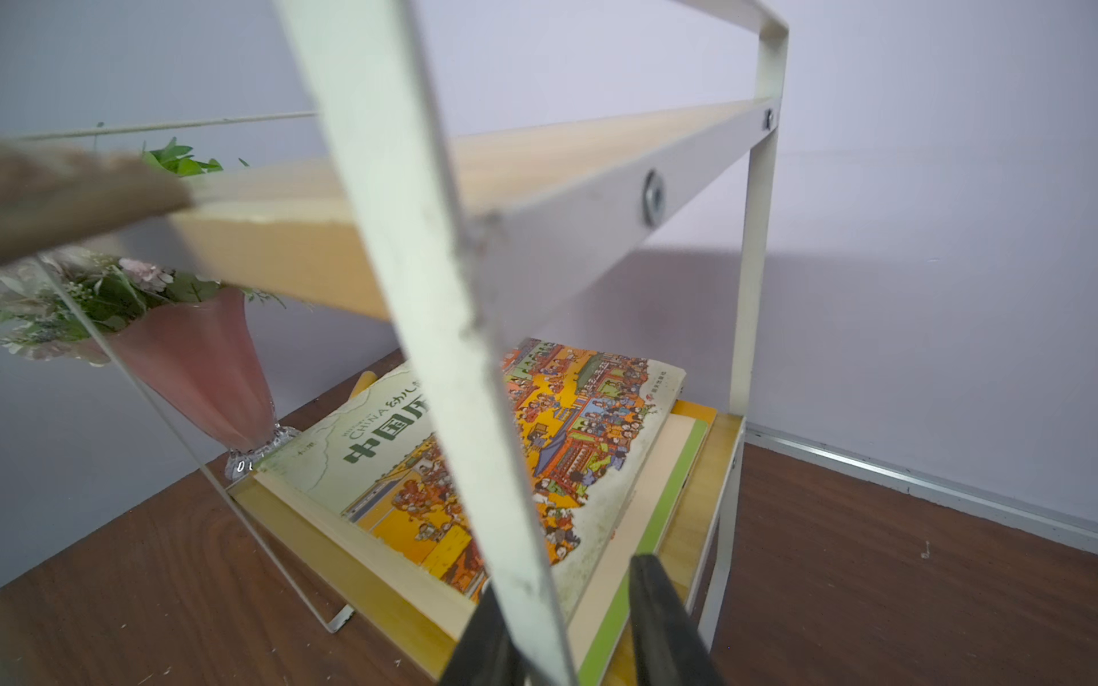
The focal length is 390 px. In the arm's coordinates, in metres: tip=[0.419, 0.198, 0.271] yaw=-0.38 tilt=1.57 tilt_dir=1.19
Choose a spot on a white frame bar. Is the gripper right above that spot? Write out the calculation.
White frame bar: pixel (352, 39)
Spot straight below the gripper: below the picture
Offset right in the picture ≈ -0.007 m
Offset up in the picture ≈ -0.021 m, after correcting for the viewing angle (in raw pixels, the point is above the landing spot)
Picture right, in the arm's axes = (cos(yaw), sin(yaw)) = (cos(-0.38), sin(-0.38)) = (0.929, -0.371)
Picture up, in the arm's axes = (-sin(yaw), cos(yaw)) = (0.371, 0.929)
Move = offset right × picture right + offset up × picture up = -0.007 × (0.929, -0.371) + (-0.021) × (0.371, 0.929) = (-0.014, -0.017) m
Target = tip + move = (0.419, 0.198) + (-0.014, -0.017) = (0.405, 0.181) m
Length of the move = √((-0.014)² + (-0.017)²) = 0.022 m
Lined up (within 0.02 m)? 0.022 ≥ 0.02, so no
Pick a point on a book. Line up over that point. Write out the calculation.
Book: pixel (360, 475)
Spot straight below the gripper: below the picture
Offset right in the picture ≈ -0.140 m
Offset up in the picture ≈ 0.123 m
Picture right, in the arm's axes = (cos(yaw), sin(yaw)) = (cos(-0.38), sin(-0.38)) = (0.929, -0.371)
Picture up, in the arm's axes = (-sin(yaw), cos(yaw)) = (0.371, 0.929)
Move = offset right × picture right + offset up × picture up = -0.140 × (0.929, -0.371) + 0.123 × (0.371, 0.929) = (-0.084, 0.166) m
Target = tip + move = (0.419, 0.198) + (-0.084, 0.166) = (0.335, 0.364) m
Length of the move = √((-0.084)² + 0.166²) = 0.186 m
Lined up to begin with (within 0.02 m)? 0.186 ≥ 0.02, so no
